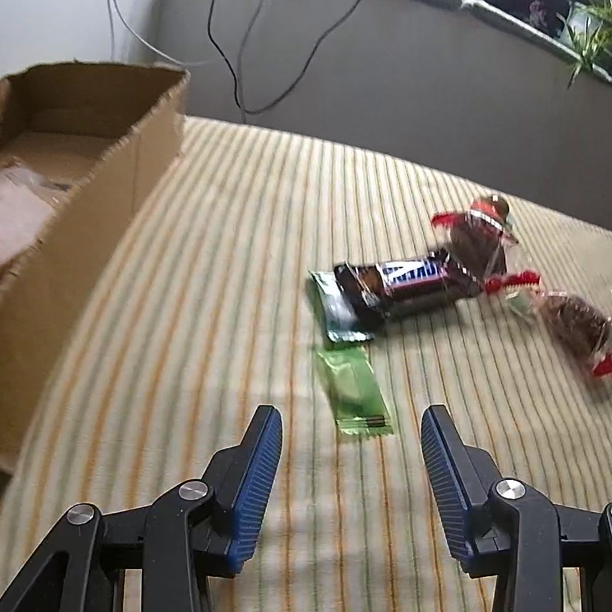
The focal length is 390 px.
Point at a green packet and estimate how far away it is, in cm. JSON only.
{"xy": [346, 373], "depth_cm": 17.3}
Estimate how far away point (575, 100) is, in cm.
57.4
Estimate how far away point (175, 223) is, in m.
0.207
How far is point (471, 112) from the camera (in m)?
0.609
